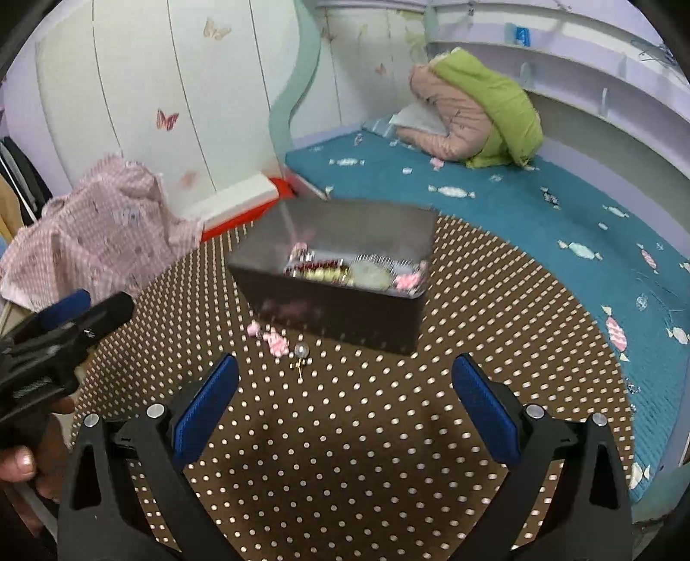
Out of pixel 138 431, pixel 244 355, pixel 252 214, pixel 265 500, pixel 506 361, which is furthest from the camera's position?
pixel 252 214

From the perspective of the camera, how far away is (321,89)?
117.7 cm

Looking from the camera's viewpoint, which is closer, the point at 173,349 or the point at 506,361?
the point at 506,361

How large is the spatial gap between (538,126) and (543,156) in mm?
334

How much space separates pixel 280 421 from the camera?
16.4 cm

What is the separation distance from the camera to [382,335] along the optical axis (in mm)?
177

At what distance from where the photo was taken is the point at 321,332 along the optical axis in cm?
20.4

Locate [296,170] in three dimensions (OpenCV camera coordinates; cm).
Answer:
(-23.4, -53.6, 120.3)

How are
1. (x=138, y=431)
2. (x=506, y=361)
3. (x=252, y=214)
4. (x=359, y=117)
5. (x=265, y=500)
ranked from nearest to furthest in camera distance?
(x=138, y=431), (x=265, y=500), (x=506, y=361), (x=252, y=214), (x=359, y=117)

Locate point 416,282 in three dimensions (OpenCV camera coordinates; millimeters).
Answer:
(61, 1, 221)

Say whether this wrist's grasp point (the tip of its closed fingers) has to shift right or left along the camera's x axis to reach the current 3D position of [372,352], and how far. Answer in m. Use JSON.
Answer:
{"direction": "right", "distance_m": 0.020}

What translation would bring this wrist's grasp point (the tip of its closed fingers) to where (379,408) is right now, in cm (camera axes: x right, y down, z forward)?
(2.3, 4.9, 3.4)

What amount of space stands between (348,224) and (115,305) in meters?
0.195

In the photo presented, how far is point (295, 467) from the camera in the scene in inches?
5.51

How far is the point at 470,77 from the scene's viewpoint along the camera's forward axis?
809 millimetres

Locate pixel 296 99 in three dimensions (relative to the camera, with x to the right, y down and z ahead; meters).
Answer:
(-0.249, -0.950, 1.144)

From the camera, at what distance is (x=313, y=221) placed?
24.6 centimetres

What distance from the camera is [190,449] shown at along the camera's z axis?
2.38 inches

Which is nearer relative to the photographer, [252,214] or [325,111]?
[252,214]

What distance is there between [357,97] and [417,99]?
39.3 cm

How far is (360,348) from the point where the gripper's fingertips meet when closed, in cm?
7.1

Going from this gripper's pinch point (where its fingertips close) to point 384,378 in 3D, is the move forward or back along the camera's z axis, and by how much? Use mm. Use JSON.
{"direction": "forward", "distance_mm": 49}

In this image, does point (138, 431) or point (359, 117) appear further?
point (359, 117)

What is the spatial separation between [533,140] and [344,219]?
3.843ft

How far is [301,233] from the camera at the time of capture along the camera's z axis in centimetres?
26.3

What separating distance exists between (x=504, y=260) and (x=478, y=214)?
2.025ft

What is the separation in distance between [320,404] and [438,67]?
4.303 ft
